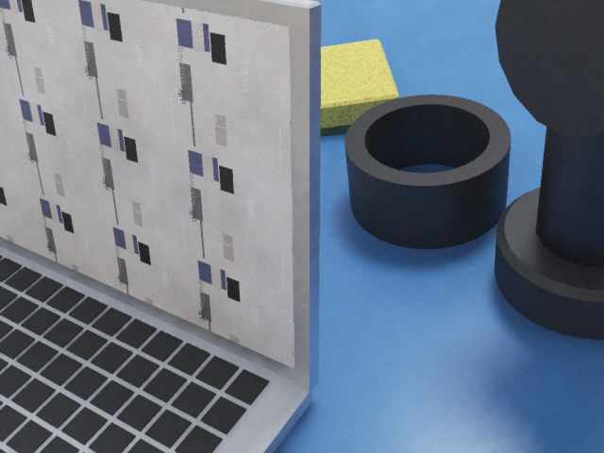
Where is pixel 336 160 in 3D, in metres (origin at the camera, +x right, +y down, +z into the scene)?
(0.025, -0.047, 0.536)

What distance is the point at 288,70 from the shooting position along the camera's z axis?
29.1 cm

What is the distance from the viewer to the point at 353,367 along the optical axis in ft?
1.281

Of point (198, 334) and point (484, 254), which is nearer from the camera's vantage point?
point (198, 334)

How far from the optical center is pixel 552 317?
383 mm

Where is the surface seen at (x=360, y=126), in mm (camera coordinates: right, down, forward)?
(38, -63, 478)

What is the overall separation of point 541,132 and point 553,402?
23.5 centimetres

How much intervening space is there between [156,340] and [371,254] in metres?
0.139

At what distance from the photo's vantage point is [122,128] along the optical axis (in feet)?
1.189

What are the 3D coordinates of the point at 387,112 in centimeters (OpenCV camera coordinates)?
(5.5, -7.4, 48.7)

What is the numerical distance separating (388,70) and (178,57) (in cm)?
28.3

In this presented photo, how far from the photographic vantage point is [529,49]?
1.057 feet

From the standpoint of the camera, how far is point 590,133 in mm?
312

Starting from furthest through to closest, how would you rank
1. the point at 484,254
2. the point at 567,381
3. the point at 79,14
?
1. the point at 484,254
2. the point at 567,381
3. the point at 79,14

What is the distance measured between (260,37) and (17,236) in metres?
0.248

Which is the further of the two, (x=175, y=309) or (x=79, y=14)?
(x=175, y=309)

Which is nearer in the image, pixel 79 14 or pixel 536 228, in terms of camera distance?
pixel 79 14

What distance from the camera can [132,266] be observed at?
407 mm

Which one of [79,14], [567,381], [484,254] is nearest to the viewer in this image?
[79,14]

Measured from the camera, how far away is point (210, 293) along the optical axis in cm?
37.8

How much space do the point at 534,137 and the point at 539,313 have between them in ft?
0.600

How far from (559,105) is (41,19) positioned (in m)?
0.245

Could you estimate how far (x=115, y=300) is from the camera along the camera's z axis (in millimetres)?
431
